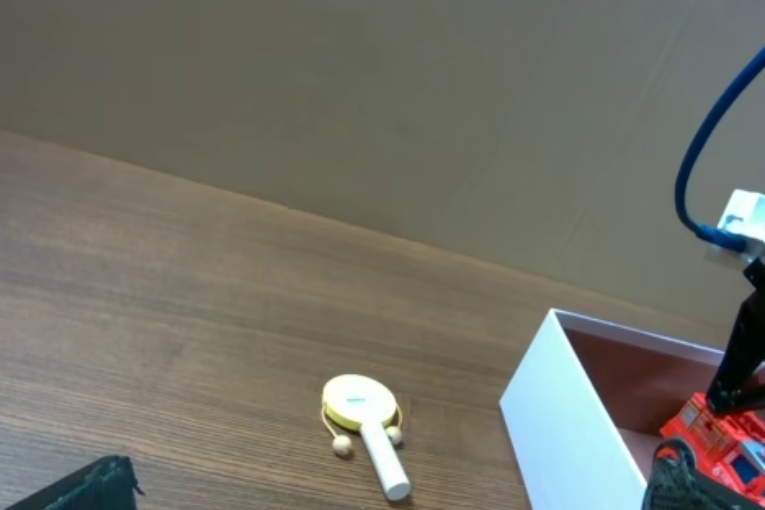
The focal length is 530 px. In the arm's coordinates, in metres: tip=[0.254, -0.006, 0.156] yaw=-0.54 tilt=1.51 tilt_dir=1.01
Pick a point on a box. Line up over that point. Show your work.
Box: at (608, 376)
Spot straight below the gripper: below the picture
Offset right in the picture ≈ 0.203 m
Offset up in the picture ≈ 0.245 m
Picture right, in the arm's axes = (cos(yaw), sin(yaw)) = (cos(-0.54), sin(-0.54)) = (0.858, -0.514)
Picture up, in the arm's axes = (-sin(yaw), cos(yaw)) = (0.514, 0.858)
Move = offset right * picture right + offset up * picture up = 0.203 * (0.858, -0.514) + 0.245 * (0.514, 0.858) = (0.300, 0.106) m
Goal = tip + move = (0.254, -0.006) + (0.300, 0.106) = (0.554, 0.100) m
Distance to move = sqrt(0.300^2 + 0.106^2) = 0.318 m
Lined up before the move (within 0.02 m)? 0.318 >= 0.02, so no
